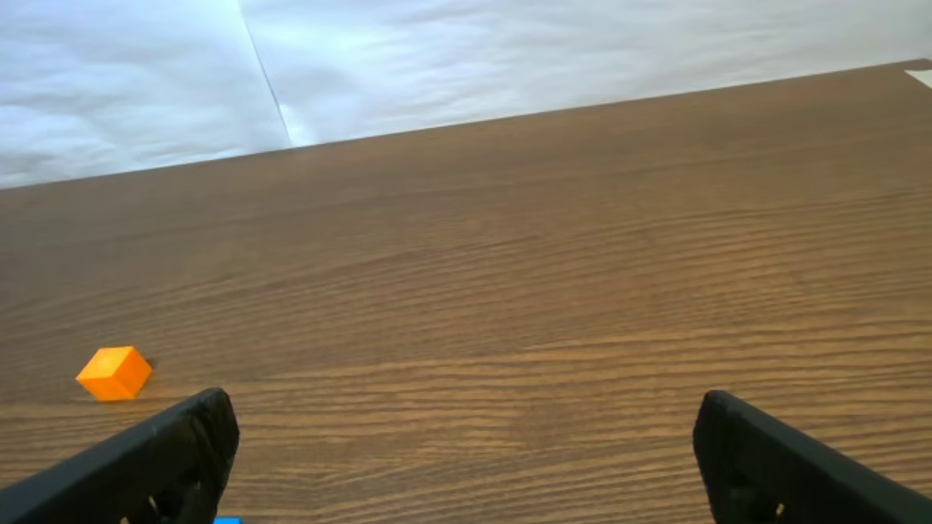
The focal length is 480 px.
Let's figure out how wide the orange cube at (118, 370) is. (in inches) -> approximately 1.5 inches
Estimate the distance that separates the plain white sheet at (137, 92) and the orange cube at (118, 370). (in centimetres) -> approximately 42.6 centimetres
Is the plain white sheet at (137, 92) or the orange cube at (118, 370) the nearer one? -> the orange cube
